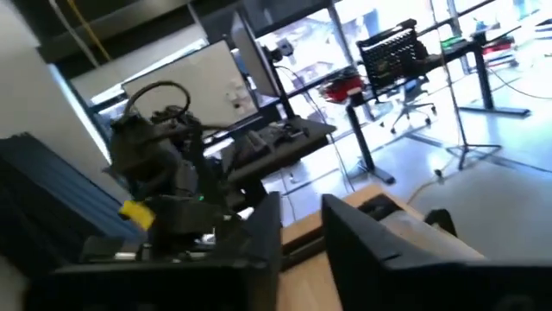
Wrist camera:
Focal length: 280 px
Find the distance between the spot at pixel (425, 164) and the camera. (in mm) The spot at pixel (425, 164) lies at roughly 2438 mm from the camera.
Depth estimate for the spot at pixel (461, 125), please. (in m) Along the camera's viewing axis, the spot at pixel (461, 125) is 2.390 m out.
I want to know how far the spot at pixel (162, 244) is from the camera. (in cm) In camera coordinates, the spot at pixel (162, 244) has a depth of 31.6 cm.
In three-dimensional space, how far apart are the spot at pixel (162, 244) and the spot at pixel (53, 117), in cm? The actual distance between the spot at pixel (162, 244) and the spot at pixel (53, 117) is close to 345.0 cm.
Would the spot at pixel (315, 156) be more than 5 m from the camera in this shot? nope
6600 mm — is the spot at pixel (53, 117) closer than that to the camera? yep
